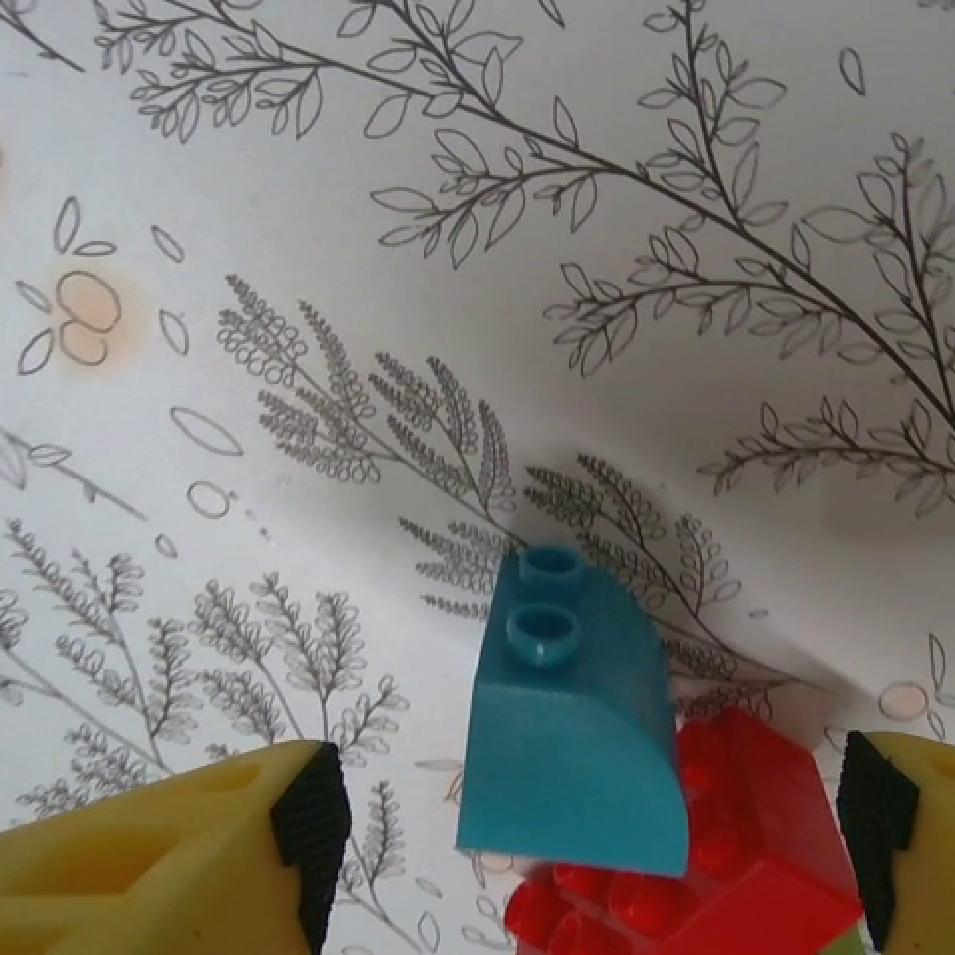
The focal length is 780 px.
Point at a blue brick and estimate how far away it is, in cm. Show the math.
Position in the image: (570, 774)
Endpoints: (570, 859), (603, 571)
Size in the image = sqrt((603 - 570)^2 + (859 - 571)^2) = 290 px
True size ≈ 4.0 cm
Depth = focal length * true size / size in the image = 780 * 4.0 / 290 = 10.8 cm
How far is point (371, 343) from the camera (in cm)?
10.9
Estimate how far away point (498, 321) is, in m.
0.107
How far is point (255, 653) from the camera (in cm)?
13.0
